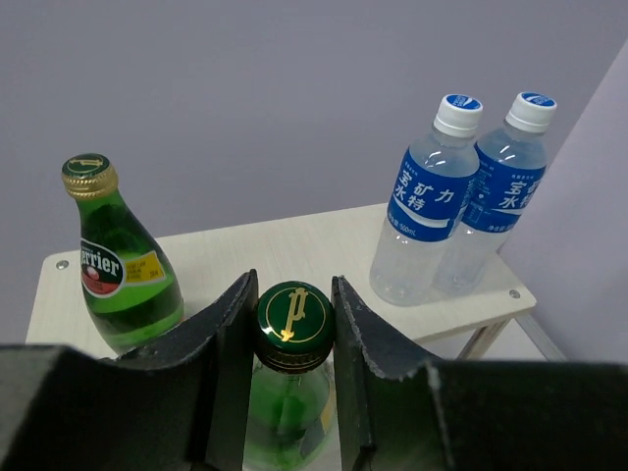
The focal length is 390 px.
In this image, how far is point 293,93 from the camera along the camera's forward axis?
1.659ft

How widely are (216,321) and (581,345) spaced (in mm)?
918

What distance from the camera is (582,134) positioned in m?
0.71

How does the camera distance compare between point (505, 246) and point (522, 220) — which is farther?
point (505, 246)

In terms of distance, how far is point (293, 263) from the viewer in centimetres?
43.2

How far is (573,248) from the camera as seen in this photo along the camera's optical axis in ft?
2.51

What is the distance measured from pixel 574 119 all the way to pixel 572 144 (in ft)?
0.16

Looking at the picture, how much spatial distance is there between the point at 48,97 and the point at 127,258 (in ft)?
0.96

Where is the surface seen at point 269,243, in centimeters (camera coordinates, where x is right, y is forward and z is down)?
(-5.1, 45.1, 0.7)

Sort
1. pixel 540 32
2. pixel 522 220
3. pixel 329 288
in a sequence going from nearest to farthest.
pixel 329 288, pixel 540 32, pixel 522 220

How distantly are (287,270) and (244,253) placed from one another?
0.06m

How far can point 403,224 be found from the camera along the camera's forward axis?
0.33m

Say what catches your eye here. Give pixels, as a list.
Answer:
- dark-green glass bottle (291, 328)

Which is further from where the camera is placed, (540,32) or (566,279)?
(566,279)

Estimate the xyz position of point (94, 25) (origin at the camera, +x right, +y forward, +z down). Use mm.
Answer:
(-221, 385, -216)

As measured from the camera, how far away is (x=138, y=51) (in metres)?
0.41

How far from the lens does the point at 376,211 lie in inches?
20.05

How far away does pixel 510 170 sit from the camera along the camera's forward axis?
31.2 cm
